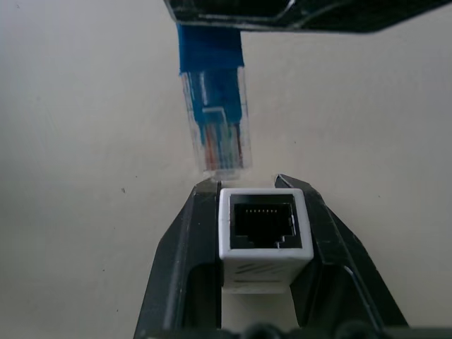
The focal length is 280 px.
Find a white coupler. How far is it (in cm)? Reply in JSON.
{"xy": [265, 233], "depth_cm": 7.1}
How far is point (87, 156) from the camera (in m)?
0.112
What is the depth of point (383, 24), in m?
0.053
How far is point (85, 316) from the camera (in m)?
0.089
